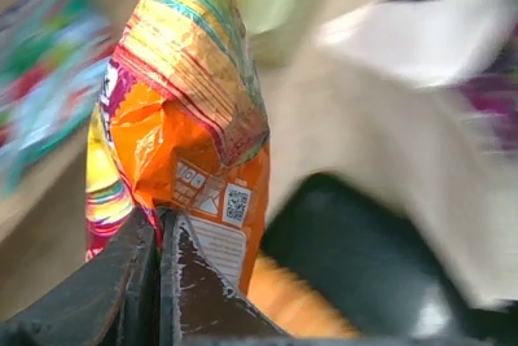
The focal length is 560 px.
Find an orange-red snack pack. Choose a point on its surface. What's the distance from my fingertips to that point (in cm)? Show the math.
Where the fingertips would meet: at (162, 218), depth ≈ 14.8 cm
Orange-red snack pack: at (185, 70), depth ≈ 13.6 cm
Ahead = object depth - fingertip depth = 13.6 - 14.8 = -1.2 cm
Right of the fingertips ≈ 0.6 cm
Down from the fingertips ≈ -3.8 cm
Total distance = √(ahead² + right² + down²) = √((-1.2)² + 0.6² + (-3.8)²) = 4.0 cm
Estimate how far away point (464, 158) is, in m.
0.34
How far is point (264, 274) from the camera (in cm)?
47.7
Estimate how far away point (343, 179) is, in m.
0.53
